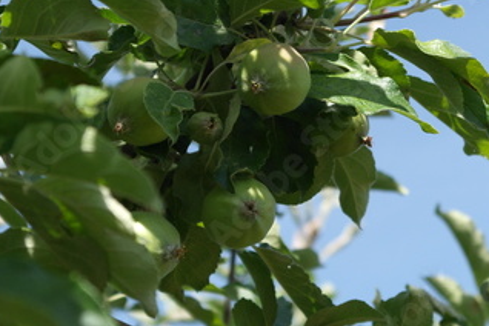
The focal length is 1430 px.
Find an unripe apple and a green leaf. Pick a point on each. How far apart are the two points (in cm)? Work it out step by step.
Unripe apple: at (272, 79), depth ~ 72.8 cm
Green leaf: at (455, 96), depth ~ 77.9 cm
Difference in the image plane ~ 9.8 cm
Depth difference = 77.9 - 72.8 = 5.1 cm
Total distance = sqrt(difference in the image plane**2 + depth difference**2) = sqrt(9.8**2 + 5.1**2) = 11.0 cm
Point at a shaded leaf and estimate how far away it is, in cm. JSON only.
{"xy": [123, 0], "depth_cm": 71.3}
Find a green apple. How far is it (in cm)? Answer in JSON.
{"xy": [239, 214], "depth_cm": 74.8}
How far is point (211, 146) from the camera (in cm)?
75.4
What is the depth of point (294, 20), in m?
0.824
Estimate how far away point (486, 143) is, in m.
0.808
